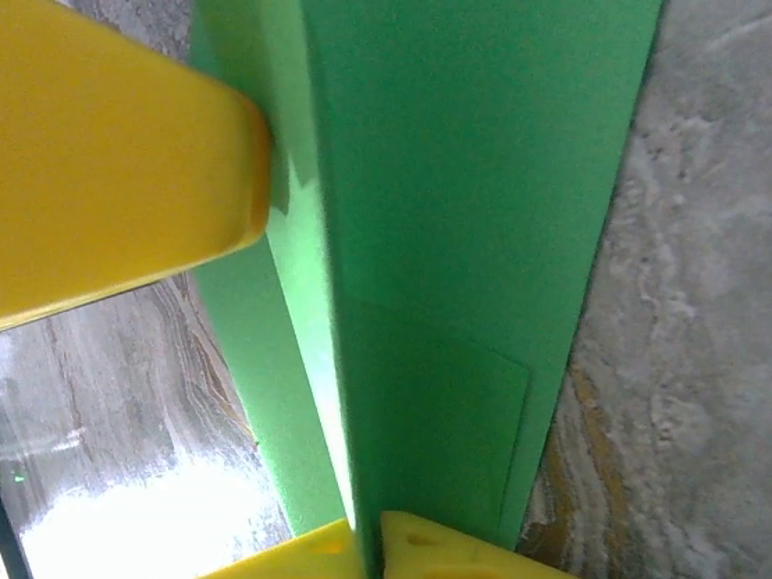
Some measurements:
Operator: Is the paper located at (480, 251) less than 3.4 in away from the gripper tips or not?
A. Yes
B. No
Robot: A
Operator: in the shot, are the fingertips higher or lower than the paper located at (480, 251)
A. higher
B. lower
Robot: B
